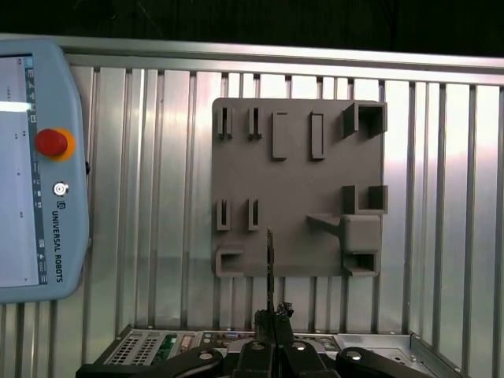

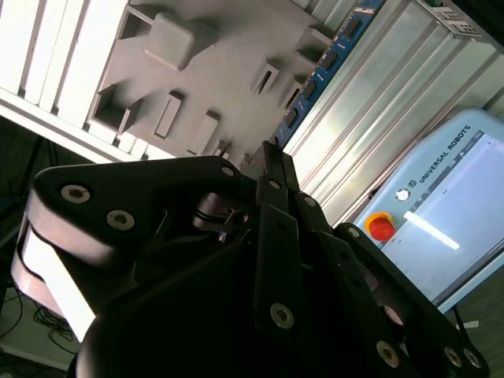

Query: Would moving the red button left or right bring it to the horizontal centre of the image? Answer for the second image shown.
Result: Left
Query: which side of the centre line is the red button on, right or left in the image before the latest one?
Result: Left
